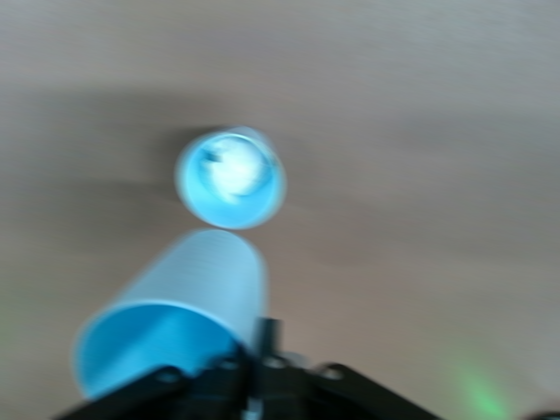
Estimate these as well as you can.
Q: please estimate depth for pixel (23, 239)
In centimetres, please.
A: About 36.9 centimetres.
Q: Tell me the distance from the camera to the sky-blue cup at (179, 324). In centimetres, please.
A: About 19.8 centimetres.
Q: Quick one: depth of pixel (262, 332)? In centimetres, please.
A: About 14.4 centimetres.
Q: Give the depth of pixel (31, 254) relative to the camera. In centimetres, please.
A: About 37.7 centimetres.
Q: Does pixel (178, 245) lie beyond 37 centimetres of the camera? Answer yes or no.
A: No.
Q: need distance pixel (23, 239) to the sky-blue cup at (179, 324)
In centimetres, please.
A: About 28.5 centimetres.
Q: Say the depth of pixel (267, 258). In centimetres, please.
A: About 38.0 centimetres.
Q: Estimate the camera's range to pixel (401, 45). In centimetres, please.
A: About 29.1 centimetres.
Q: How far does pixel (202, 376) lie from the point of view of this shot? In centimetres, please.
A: About 11.7 centimetres.
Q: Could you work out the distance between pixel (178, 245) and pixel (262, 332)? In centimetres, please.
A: About 6.7 centimetres.
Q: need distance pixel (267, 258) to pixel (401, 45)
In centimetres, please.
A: About 24.7 centimetres.
